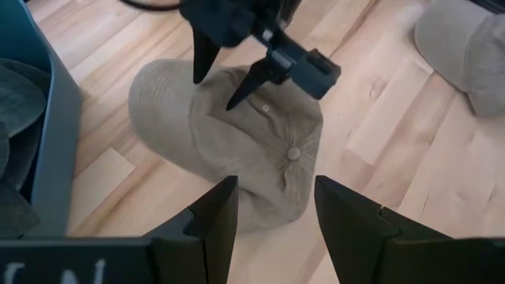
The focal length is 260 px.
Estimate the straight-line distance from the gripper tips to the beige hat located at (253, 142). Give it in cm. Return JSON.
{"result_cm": 16.6}
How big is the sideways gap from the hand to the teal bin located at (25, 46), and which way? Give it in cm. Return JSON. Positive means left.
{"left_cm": 25.9}
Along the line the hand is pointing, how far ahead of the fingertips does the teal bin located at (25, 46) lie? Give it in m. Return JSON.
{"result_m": 0.196}
